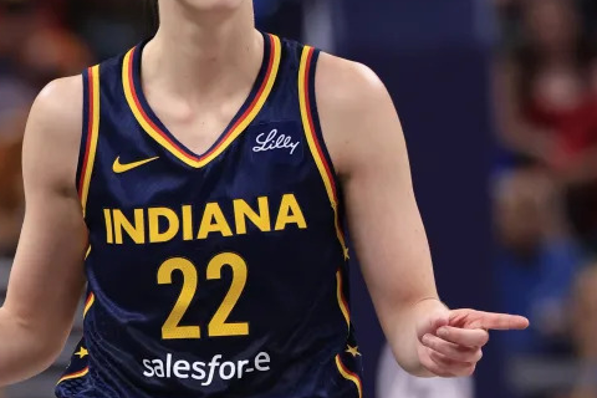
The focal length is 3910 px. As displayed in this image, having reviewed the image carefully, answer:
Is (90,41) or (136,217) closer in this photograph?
(136,217)

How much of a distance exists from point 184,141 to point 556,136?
523 inches

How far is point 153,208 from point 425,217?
5.26 metres

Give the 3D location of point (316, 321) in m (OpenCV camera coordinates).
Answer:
(0.04, 0.24, 7.77)

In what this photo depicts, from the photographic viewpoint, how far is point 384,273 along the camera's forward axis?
7.87m

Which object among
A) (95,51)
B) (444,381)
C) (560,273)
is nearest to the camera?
(444,381)

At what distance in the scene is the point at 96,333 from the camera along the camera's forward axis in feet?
26.2

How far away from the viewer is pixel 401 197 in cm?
786

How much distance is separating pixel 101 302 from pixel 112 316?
0.10m

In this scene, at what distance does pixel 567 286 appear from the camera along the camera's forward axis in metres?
18.8

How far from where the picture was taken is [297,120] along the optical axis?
7.86 meters

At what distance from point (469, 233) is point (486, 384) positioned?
0.52m

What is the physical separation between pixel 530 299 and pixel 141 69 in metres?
10.6

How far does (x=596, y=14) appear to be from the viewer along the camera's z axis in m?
24.3

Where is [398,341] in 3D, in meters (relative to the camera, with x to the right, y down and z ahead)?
(0.20, 0.28, 7.75)

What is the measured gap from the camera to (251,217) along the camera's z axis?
7.68m

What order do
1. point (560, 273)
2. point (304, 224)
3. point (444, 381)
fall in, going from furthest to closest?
point (560, 273)
point (444, 381)
point (304, 224)

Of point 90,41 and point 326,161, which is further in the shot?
point 90,41

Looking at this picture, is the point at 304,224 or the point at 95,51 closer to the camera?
the point at 304,224

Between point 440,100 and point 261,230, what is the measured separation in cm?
546

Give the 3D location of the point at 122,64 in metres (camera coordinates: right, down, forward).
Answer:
(-0.37, -0.29, 8.30)

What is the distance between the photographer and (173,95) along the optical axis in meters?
8.06

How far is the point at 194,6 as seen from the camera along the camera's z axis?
7.90m
